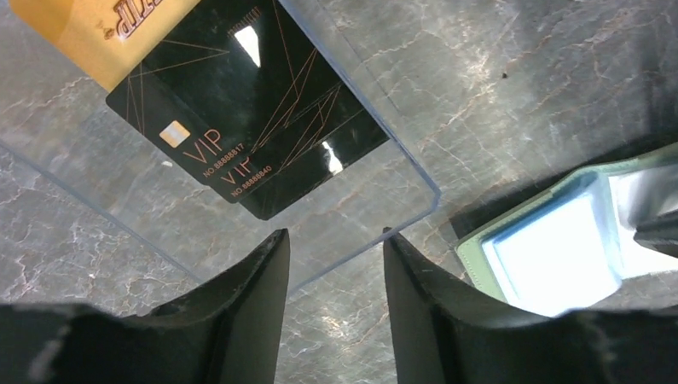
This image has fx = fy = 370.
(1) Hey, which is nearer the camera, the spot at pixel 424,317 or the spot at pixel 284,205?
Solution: the spot at pixel 424,317
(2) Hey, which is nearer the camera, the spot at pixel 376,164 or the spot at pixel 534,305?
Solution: the spot at pixel 376,164
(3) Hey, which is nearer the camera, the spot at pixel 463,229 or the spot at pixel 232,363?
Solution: the spot at pixel 232,363
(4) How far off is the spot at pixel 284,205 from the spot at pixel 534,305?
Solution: roughly 6.6 inches
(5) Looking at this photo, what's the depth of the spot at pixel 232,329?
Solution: roughly 2.8 inches
